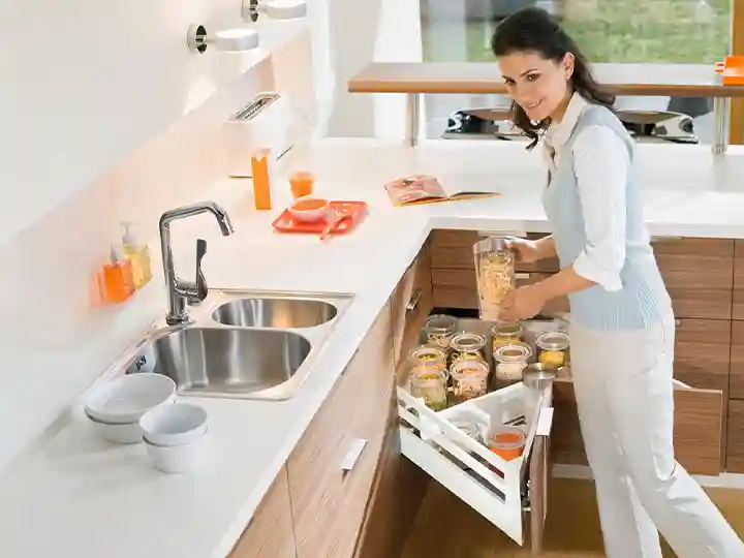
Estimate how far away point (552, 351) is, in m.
3.238
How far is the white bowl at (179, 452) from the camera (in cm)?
211.1
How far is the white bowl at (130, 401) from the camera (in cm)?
235.9
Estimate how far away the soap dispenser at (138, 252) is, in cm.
269.7
